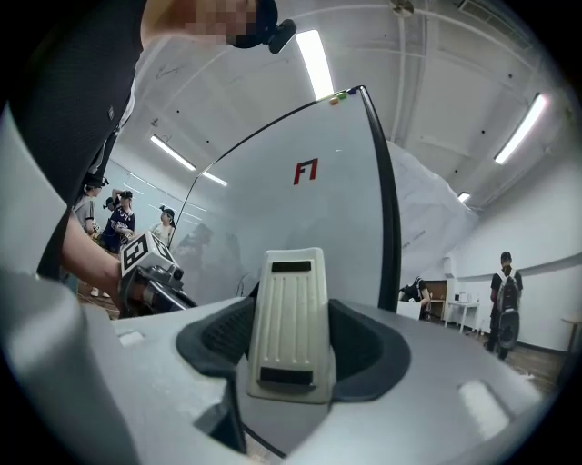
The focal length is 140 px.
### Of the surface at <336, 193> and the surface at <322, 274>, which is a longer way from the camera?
the surface at <336, 193>

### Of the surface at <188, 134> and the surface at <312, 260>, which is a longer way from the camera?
the surface at <188, 134>

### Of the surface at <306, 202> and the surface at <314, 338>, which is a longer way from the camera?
the surface at <306, 202>

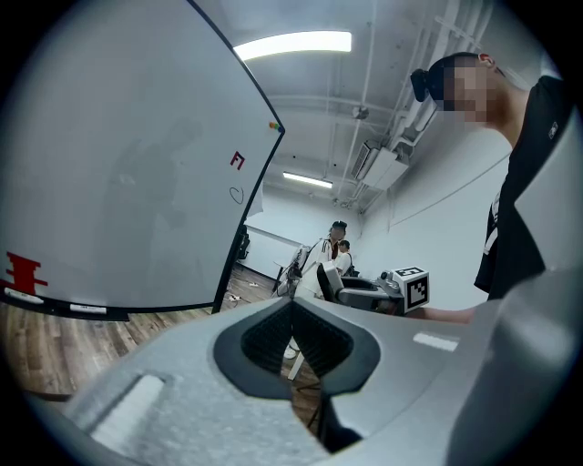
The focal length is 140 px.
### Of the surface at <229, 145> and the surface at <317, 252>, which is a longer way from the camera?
the surface at <317, 252>

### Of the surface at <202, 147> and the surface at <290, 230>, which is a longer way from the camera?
the surface at <290, 230>

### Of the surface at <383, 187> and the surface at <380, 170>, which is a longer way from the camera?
the surface at <383, 187>

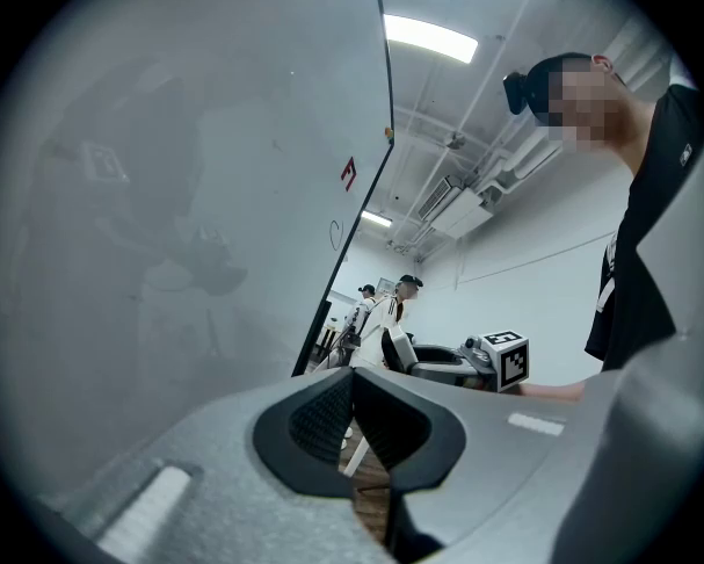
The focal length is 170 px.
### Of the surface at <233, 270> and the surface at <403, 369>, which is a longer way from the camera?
the surface at <403, 369>

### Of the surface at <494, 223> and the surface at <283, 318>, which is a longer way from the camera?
the surface at <494, 223>

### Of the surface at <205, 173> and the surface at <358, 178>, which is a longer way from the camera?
the surface at <358, 178>

